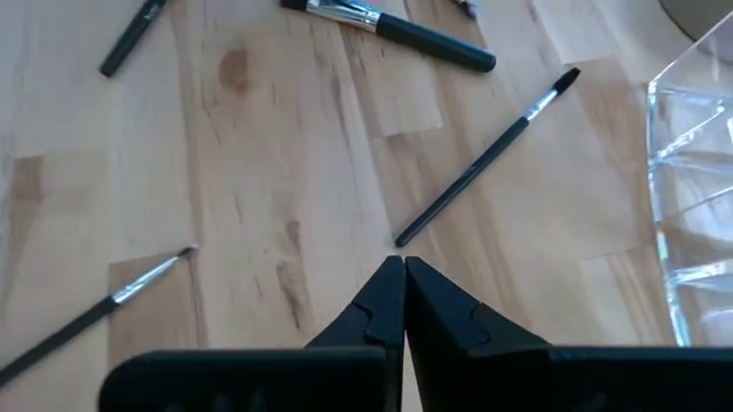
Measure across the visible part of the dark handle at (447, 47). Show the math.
Actual size ≈ 7.5 cm
Endpoints: (377, 22), (494, 65)
Apparent size = sqrt((494 - 377)^2 + (65 - 22)^2) = 125 px
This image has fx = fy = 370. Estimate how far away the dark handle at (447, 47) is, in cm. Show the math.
Distance from the camera = focal length * actual size / apparent size = 370 * 7.5 / 125 = 22.2 cm
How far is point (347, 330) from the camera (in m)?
0.063
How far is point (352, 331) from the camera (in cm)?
6.2
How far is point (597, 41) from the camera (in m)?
0.239
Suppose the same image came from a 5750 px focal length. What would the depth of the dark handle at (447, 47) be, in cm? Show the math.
Distance from the camera = focal length * actual size / apparent size = 5750 * 7.5 / 125 = 345.0 cm
